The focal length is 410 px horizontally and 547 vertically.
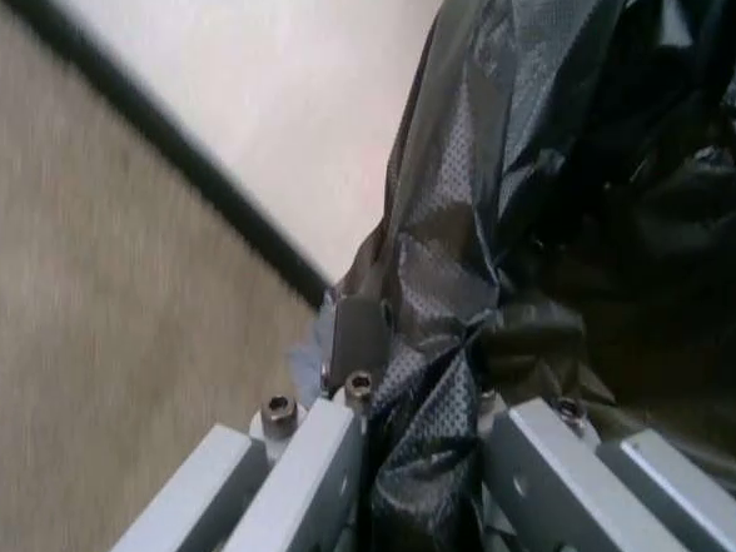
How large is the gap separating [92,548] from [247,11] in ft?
1.238

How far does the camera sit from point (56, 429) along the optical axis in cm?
34.0

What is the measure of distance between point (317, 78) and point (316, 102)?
0.064 ft

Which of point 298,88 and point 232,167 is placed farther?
point 232,167

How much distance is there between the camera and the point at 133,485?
37.0cm

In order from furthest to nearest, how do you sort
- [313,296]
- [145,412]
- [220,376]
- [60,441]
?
[313,296] → [220,376] → [145,412] → [60,441]

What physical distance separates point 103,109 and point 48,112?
53 millimetres

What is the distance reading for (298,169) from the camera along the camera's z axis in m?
0.459

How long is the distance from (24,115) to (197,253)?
0.621ft

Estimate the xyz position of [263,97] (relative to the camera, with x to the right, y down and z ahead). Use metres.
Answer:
(-0.106, -0.136, 0.412)

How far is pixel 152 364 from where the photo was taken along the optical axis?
1.354 feet

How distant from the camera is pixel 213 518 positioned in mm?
70

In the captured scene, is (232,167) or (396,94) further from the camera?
(232,167)

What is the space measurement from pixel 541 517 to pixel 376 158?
14.85 inches

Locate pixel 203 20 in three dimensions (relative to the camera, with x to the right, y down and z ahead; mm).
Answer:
(-154, -179, 377)

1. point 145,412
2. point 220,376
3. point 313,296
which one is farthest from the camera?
point 313,296

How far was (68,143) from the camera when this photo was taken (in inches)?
16.18

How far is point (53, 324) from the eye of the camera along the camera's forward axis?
0.359 m

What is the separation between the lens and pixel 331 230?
505 millimetres

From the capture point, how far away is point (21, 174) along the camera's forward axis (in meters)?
0.373

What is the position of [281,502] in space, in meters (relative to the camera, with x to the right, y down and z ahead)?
(-0.015, 0.028, 0.067)

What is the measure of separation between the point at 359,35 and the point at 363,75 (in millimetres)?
28

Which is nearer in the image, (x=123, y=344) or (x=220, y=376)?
(x=123, y=344)
